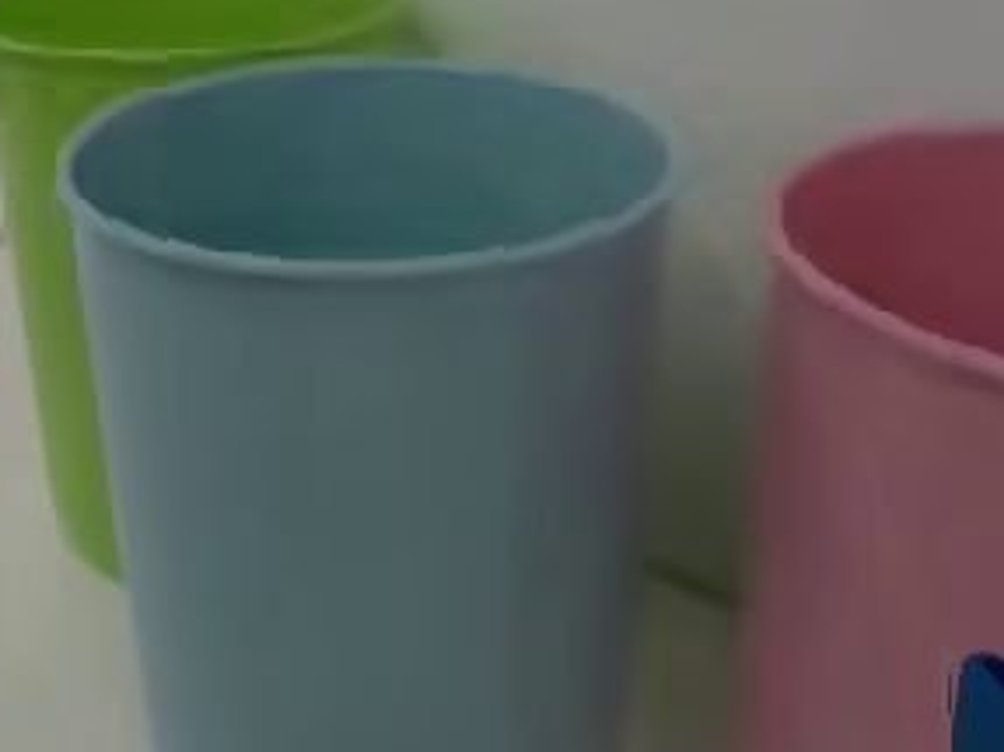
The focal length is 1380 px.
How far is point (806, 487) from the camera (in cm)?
30.6
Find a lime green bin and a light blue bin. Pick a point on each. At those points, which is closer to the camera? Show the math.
Lime green bin: pixel (43, 57), depth ≈ 45.1 cm
Light blue bin: pixel (369, 417), depth ≈ 31.0 cm
Compare the depths: 31.0 < 45.1
Closer: light blue bin
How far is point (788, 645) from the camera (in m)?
0.327
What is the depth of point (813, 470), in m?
0.303
